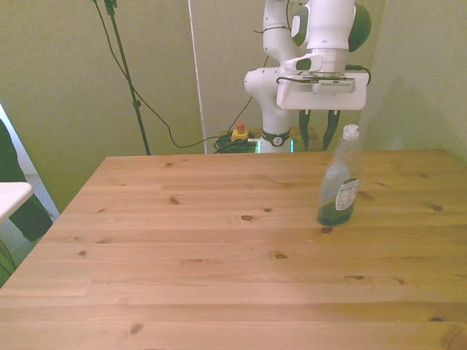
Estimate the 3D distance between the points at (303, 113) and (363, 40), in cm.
22.1
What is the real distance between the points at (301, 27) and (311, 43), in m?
0.052
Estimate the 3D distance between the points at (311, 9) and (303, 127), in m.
0.242
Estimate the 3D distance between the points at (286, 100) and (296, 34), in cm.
15.3
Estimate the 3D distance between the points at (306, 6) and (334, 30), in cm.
11.2
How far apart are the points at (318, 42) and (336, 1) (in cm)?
7.6
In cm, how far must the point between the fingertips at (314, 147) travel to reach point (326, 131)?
4.6
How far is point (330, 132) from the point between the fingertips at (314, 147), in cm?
5.0
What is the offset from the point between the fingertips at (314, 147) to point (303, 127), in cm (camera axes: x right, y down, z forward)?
-3.6, -4.3, -3.1
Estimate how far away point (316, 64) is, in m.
0.589
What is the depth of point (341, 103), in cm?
64.2
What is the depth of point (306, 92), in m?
0.628
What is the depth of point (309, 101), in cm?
63.5
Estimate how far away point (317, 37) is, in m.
0.584
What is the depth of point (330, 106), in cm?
64.3
